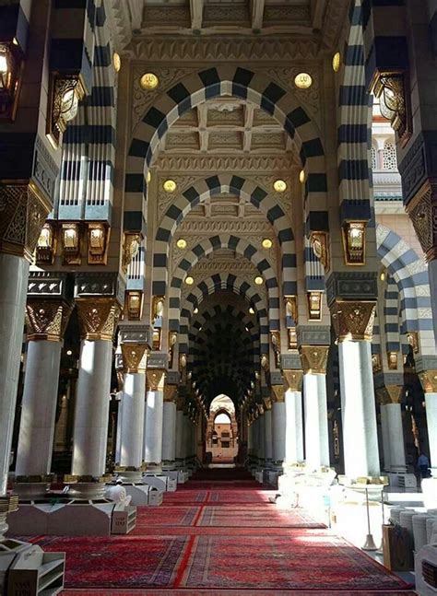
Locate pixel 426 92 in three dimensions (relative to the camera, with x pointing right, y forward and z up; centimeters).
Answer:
(179, 525, 177)

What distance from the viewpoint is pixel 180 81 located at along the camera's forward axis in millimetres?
9742

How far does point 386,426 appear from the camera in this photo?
17688 millimetres

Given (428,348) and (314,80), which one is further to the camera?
(428,348)

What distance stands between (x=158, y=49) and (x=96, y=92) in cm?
164

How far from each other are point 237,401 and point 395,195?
80.8ft

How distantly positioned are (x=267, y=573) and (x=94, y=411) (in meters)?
3.87

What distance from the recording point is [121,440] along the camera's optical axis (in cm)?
1133

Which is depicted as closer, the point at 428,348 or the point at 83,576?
the point at 83,576

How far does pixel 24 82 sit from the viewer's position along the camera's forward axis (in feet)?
17.0

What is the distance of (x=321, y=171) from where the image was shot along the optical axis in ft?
30.5

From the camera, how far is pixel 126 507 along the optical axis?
7633mm

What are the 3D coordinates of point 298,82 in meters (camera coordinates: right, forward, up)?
(1.27, 9.70, 3.43)

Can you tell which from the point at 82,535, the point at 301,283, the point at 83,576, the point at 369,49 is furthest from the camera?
the point at 301,283

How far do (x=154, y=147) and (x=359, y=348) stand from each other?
14.8 feet

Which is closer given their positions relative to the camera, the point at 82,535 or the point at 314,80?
the point at 82,535

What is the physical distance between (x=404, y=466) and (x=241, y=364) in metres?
13.0

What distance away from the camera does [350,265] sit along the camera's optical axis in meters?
8.71

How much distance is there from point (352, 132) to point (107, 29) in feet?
12.5

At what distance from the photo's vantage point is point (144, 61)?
978 cm

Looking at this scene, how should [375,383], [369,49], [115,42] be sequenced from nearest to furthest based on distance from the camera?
[369,49] < [115,42] < [375,383]

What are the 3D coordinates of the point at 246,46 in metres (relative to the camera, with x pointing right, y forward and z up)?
(0.45, 9.75, 4.03)

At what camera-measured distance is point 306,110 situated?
9.54m
